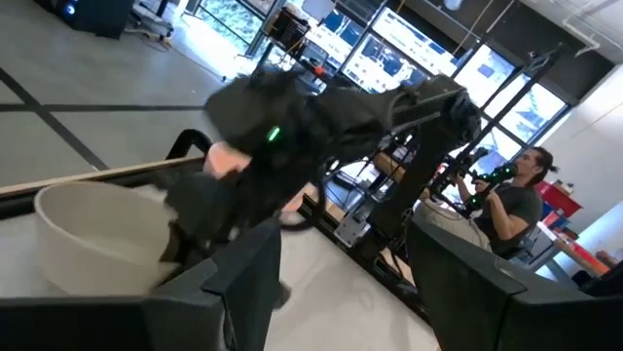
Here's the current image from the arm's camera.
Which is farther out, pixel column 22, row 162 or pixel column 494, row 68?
pixel column 494, row 68
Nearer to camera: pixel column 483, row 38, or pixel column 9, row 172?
pixel column 9, row 172
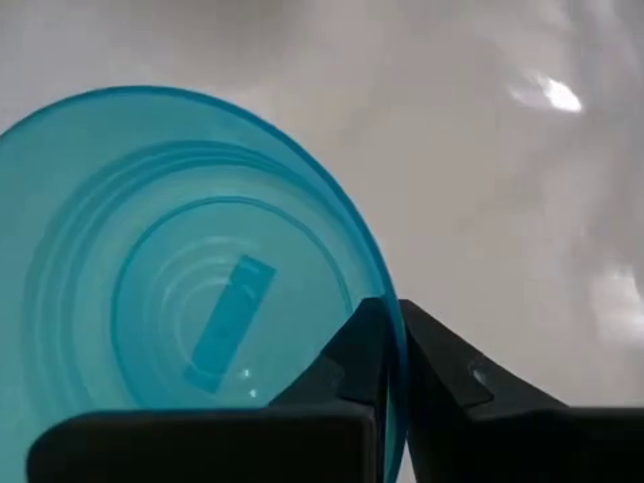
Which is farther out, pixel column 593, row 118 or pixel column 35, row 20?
pixel column 593, row 118
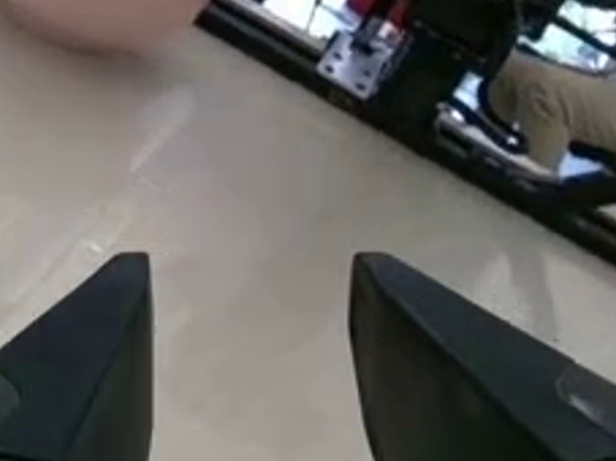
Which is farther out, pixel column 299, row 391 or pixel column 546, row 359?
pixel column 299, row 391
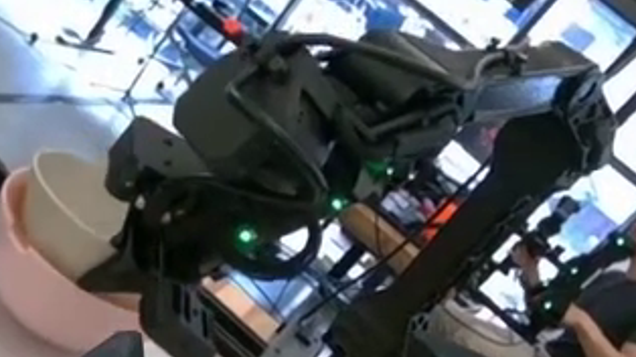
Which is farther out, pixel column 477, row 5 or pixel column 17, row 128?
pixel column 477, row 5
